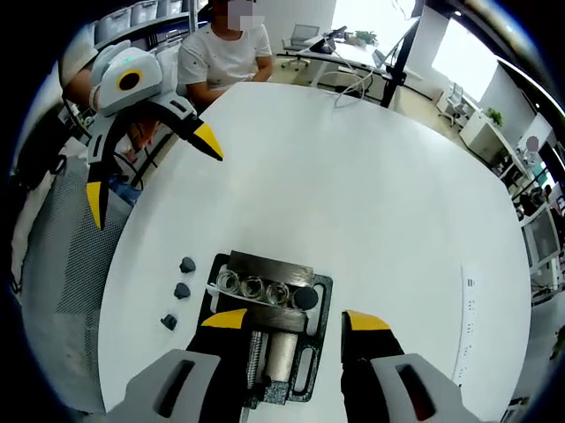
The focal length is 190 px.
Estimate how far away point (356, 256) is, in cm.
22.3
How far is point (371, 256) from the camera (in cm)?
22.3
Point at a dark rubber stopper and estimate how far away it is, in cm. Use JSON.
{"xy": [187, 266], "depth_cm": 18.7}
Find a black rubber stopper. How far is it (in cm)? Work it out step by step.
Pixel: (305, 297)
Endpoints: (293, 298), (318, 298)
Size in pixels = 318 - 293 = 25 px
Real size ≈ 2.0 cm
Distance = focal length · real size / size in pixels = 190 · 2.0 / 25 = 15.2 cm
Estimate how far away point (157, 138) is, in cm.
119.8
